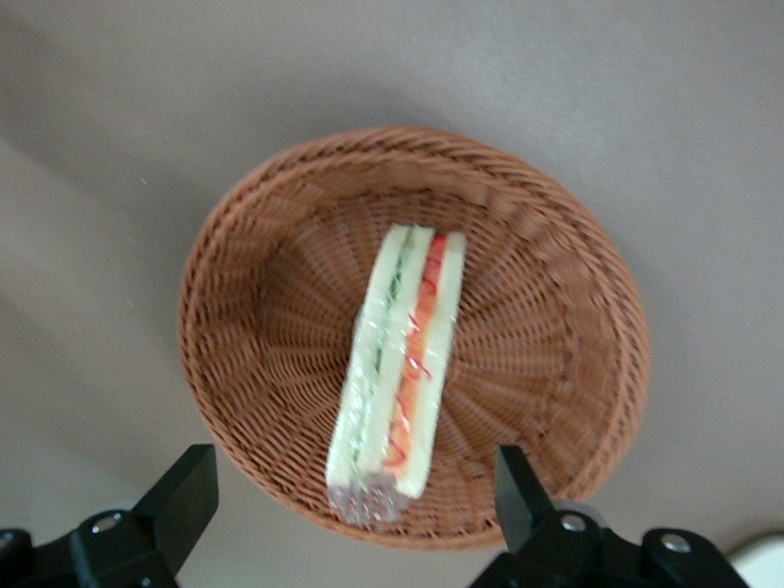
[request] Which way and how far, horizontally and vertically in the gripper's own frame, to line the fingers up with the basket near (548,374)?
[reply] The gripper should go 11.7 centimeters right and 2.4 centimeters down.
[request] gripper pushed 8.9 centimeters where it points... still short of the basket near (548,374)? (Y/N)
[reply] Y
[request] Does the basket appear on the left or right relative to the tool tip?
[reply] My answer: right.
